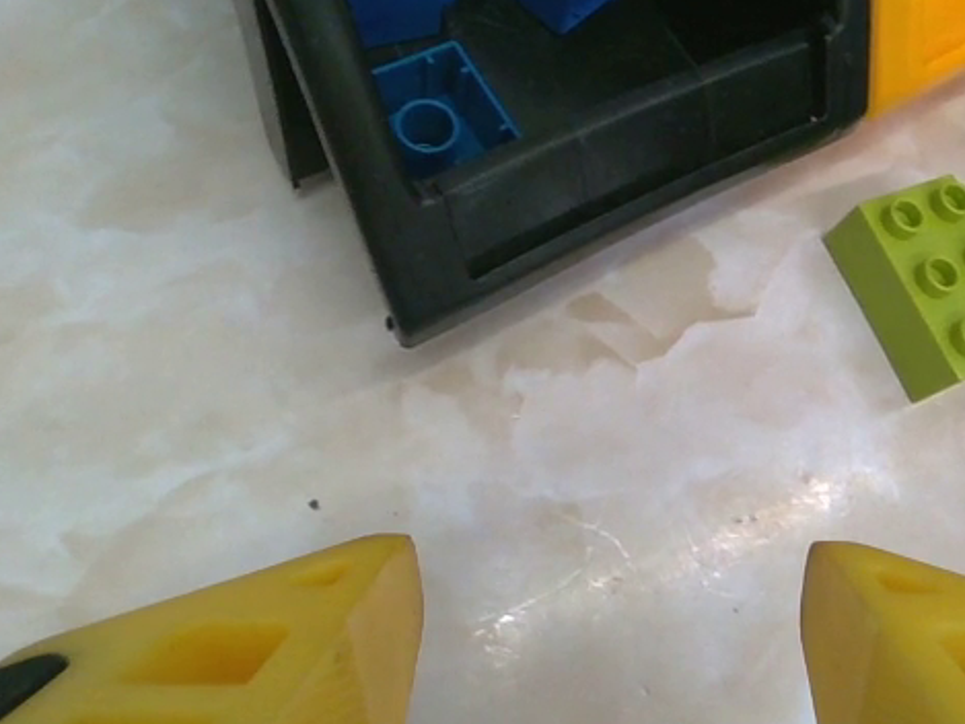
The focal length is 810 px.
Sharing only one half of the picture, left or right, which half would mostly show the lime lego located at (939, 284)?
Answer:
right
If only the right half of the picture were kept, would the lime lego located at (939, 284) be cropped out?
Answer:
no
